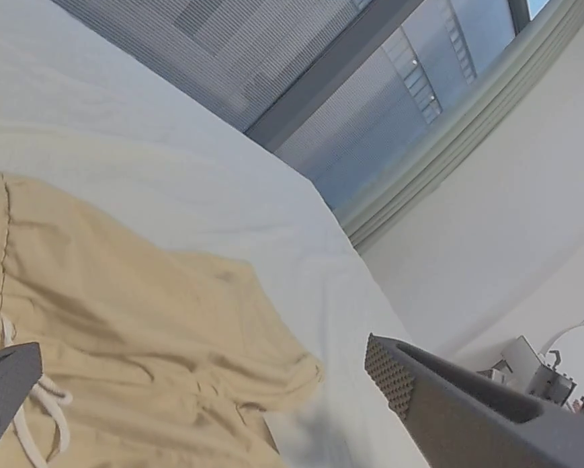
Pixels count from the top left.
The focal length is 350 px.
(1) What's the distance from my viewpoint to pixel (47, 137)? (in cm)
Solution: 35.7
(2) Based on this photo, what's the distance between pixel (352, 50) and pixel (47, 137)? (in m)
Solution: 1.298
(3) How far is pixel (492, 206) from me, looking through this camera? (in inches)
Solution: 79.8
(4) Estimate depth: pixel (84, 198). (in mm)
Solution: 360
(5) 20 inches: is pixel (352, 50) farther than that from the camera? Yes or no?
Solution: yes
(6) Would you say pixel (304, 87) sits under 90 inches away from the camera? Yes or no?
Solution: yes
